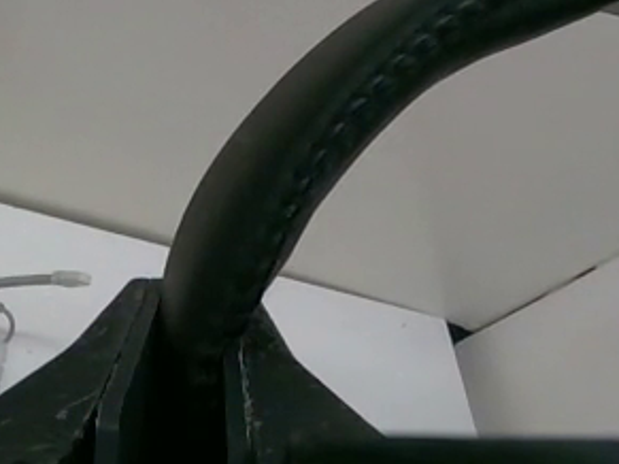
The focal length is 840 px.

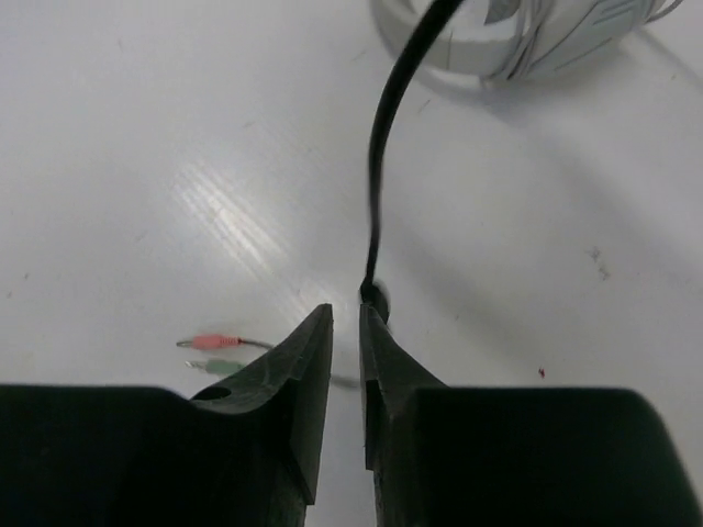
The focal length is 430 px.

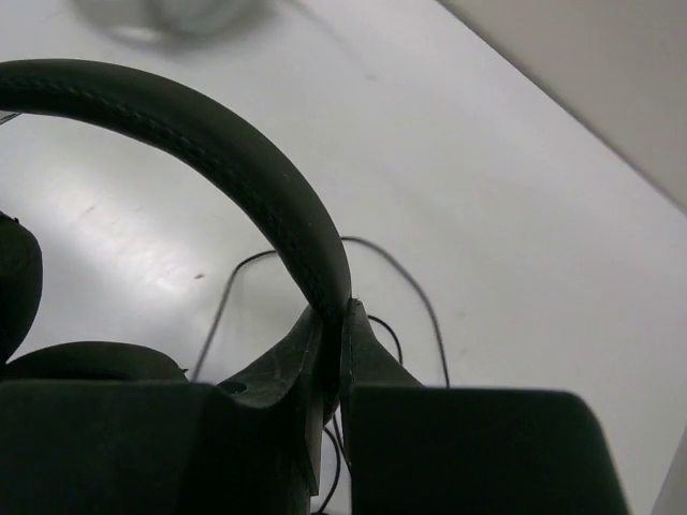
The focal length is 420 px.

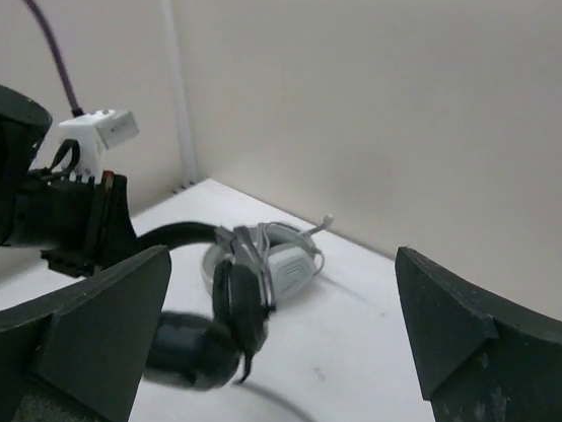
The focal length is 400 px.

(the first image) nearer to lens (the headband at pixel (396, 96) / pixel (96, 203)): The headband at pixel (396, 96).
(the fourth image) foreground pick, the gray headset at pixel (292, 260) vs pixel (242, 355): Pixel (242, 355).
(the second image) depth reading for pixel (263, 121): 319 millimeters.
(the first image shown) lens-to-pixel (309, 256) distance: 949 millimeters.
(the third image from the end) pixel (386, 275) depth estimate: 303 millimeters.
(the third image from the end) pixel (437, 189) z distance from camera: 317 millimeters.
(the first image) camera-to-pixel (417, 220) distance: 913 millimeters.
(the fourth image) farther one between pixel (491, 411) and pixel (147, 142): Pixel (147, 142).
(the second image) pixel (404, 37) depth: 303 millimeters.
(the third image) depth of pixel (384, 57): 475 millimeters.
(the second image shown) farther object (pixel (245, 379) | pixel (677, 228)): Pixel (677, 228).
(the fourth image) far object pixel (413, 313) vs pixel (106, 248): Pixel (106, 248).
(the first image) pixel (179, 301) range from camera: 111 millimeters.
